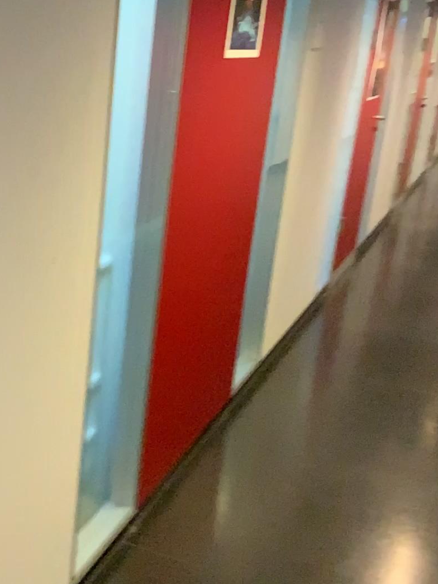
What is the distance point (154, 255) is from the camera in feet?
8.57

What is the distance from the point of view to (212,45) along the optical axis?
268 centimetres

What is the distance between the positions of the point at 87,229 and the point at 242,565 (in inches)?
50.6

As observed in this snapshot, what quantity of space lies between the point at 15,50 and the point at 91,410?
1.35 m

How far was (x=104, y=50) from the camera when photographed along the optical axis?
1.84m

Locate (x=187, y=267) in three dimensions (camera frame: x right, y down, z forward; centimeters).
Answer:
(-10, -7, 270)

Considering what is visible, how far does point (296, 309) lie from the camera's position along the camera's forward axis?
4.78 m

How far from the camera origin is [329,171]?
14.3 ft

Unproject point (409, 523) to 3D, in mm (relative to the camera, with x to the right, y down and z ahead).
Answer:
(651, 793, 3100)

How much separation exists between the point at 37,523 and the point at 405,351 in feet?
10.1

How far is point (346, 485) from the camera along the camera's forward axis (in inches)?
131

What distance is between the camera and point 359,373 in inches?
174

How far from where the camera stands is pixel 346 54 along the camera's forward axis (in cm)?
407

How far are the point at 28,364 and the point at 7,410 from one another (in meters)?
0.11

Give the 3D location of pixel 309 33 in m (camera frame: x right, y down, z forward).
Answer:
(0.37, -1.07, 3.75)

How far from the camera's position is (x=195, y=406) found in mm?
3259
